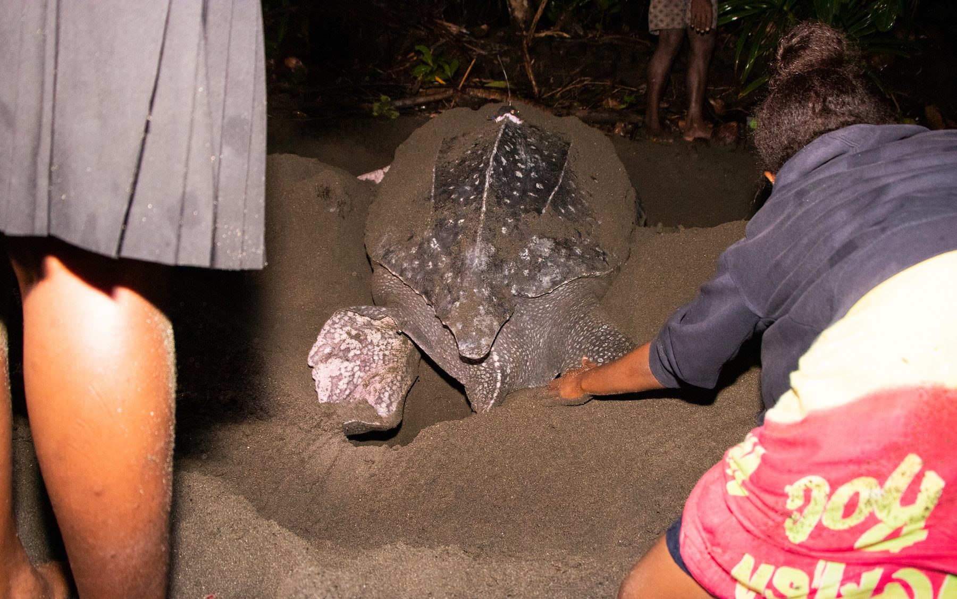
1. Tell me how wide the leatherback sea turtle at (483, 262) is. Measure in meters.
About 0.828 meters.
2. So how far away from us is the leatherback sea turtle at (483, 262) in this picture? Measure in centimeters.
About 179.4 centimeters.
